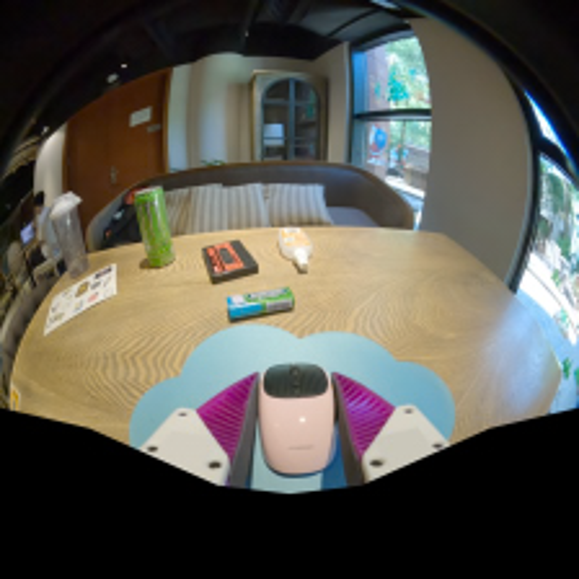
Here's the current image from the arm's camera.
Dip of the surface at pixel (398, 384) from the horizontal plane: 1 degree
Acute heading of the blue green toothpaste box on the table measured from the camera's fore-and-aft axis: 73 degrees
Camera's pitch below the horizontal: 36 degrees
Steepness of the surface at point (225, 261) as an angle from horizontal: 1 degree
